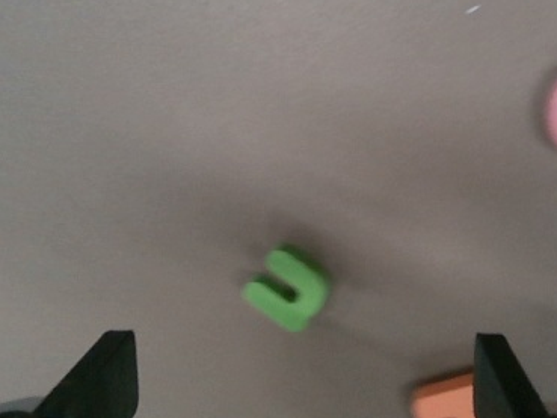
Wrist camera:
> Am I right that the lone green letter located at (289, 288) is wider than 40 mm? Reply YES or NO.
NO
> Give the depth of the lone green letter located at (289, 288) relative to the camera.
206 mm
